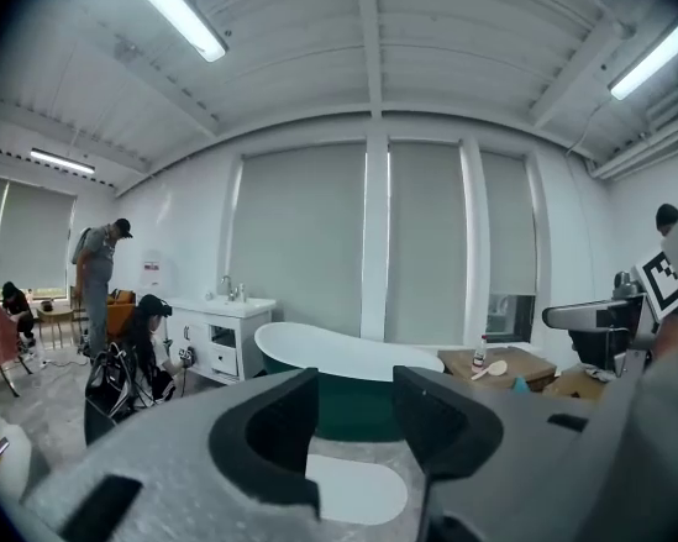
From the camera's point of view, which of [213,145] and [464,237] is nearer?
[464,237]

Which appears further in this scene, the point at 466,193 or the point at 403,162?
the point at 403,162

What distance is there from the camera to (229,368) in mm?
1261

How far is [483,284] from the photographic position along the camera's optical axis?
4.370 ft

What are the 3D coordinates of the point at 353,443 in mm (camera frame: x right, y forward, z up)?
(73, 917, -1100)

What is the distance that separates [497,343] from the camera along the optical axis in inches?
57.89

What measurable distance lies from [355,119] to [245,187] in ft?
4.83

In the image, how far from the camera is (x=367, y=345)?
4.817ft

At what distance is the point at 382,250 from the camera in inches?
62.27

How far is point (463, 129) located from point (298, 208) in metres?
1.92

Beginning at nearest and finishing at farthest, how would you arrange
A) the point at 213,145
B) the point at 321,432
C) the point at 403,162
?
the point at 321,432
the point at 403,162
the point at 213,145

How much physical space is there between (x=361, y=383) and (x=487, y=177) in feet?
7.27

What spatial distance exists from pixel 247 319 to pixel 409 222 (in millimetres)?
1637

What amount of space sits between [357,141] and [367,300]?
1.67 meters

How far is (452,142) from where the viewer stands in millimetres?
1573

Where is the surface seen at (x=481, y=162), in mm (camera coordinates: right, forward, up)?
(1346, 1370, 1075)

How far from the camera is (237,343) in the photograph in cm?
125.7

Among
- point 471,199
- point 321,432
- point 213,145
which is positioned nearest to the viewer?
point 321,432

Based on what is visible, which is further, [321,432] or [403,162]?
[403,162]

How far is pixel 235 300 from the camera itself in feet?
5.76

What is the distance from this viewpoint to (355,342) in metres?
1.50

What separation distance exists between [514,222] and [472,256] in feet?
2.17

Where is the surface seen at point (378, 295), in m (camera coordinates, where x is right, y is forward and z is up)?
(0.337, 1.558, -0.212)
